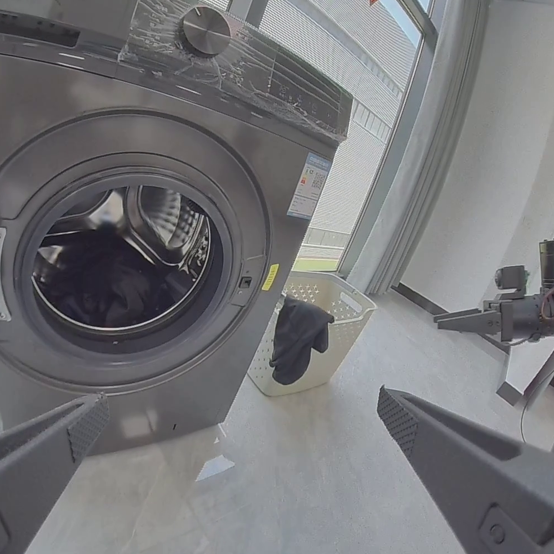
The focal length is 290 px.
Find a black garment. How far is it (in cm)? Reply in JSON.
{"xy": [299, 338], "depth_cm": 70.4}
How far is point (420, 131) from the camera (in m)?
1.59
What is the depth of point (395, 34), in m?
1.42
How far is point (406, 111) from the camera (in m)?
1.73
